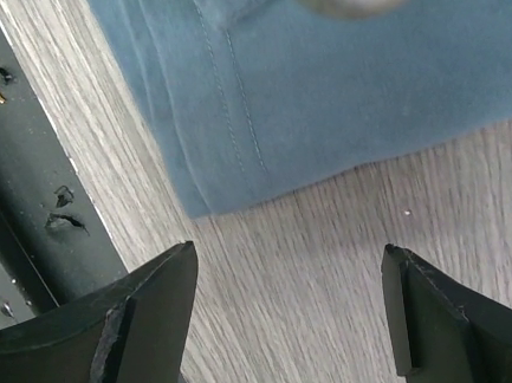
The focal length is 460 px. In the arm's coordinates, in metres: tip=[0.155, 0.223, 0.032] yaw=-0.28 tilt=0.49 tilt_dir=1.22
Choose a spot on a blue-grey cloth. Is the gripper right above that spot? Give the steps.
Blue-grey cloth: pixel (265, 97)
Where the gripper would land: (290, 228)
Error right in the image ≈ -0.007 m
Error up in the image ≈ 0.048 m
Image right, in the arm's axes = (cos(yaw), sin(yaw)) = (cos(-0.28), sin(-0.28)) = (0.961, -0.276)
Image up, in the arm's axes = (-sin(yaw), cos(yaw)) = (0.276, 0.961)
Move = error right * image right + error up * image up = -0.007 * (0.961, -0.276) + 0.048 * (0.276, 0.961) = (0.007, 0.048) m
New position = tip + move = (0.155, 0.223) + (0.007, 0.048) = (0.162, 0.271) m
Distance to move = sqrt(0.007^2 + 0.048^2) = 0.049 m
Lined up (within 0.02 m)? 0.049 >= 0.02, so no
